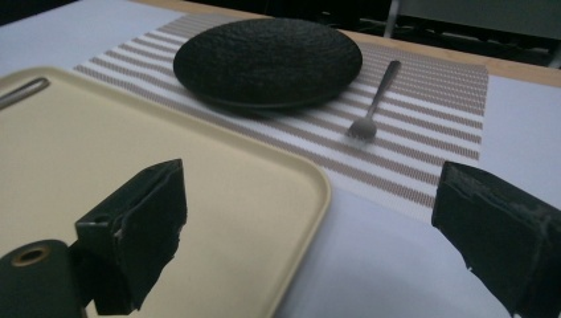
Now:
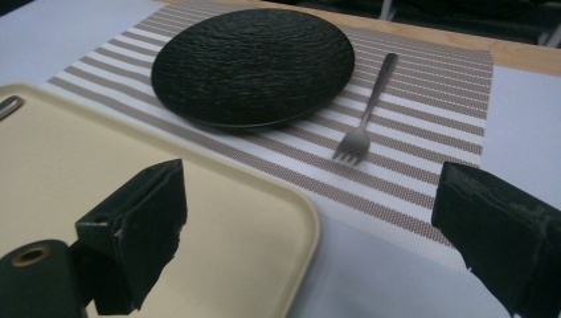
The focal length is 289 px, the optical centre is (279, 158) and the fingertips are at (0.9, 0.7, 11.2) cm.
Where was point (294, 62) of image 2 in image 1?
[305, 62]
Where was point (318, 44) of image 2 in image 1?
[328, 48]
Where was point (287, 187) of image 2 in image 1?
[304, 161]
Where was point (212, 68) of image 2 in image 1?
[229, 63]
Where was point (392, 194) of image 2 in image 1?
[398, 171]
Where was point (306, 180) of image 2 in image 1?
[317, 157]
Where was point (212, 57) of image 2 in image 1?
[230, 55]
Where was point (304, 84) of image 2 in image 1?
[315, 79]
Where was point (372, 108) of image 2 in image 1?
[377, 102]
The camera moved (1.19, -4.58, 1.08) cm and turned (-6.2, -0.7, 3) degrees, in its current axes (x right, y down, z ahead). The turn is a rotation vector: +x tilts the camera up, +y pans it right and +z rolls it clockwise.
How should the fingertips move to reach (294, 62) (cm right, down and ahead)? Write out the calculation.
In image 1: (305, 62)
Lens distortion: small
Without the rotation = (305, 62) rotated by (6.2, 0.7, -3) degrees = (304, 24)
Parallax in y = 24 - 62 = -38 px
Pixels from centre = 24 - 158 = -134 px
Depth = (focal length * move down - pixels from centre * move ahead) / parallax = (289 * (-4.58) - (-134) * 1.08) / (-38) = (-1323.62 - (-144.72)) / (-38) = -1178.9 / (-38) = 31.0 cm
Right of the camera = (x - centre x) * depth / focal length = (294 - 279) * 31.0 / 289 = 1.6 cm
Down from the camera = (y - centre y) * depth / focal length = (62 - 158) * 31.0 / 289 = -10.3 cm
From the fingertips = (right, down, depth) - fingertips = (1.6, -10.3, 31.0) - (0.9, 0.7, 11.2) = (0.7, -11.0, 19.8) cm
Would closing now pinch that exact spot? no
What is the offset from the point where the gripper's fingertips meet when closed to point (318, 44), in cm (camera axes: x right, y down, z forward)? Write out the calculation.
In image 1: (328, 48)
Lens distortion: small
Without the rotation = (328, 48) rotated by (6.2, 0.7, -3) degrees = (327, 8)
Parallax in y = 8 - 44 = -36 px
Pixels from centre = 8 - 158 = -150 px
Depth = (focal length * move down - pixels from centre * move ahead) / parallax = (289 * (-4.58) - (-150) * 1.08) / (-36) = (-1323.62 - (-162)) / (-36) = -1161.62 / (-36) = 32.3 cm
Right of the camera = (x - centre x) * depth / focal length = (318 - 279) * 32.3 / 289 = 4.4 cm
Down from the camera = (y - centre y) * depth / focal length = (44 - 158) * 32.3 / 289 = -12.7 cm
From the fingertips = (right, down, depth) - fingertips = (4.4, -12.7, 32.3) - (0.9, 0.7, 11.2) = (3.5, -13.4, 21.1) cm
Would closing now pinch that exact spot? no
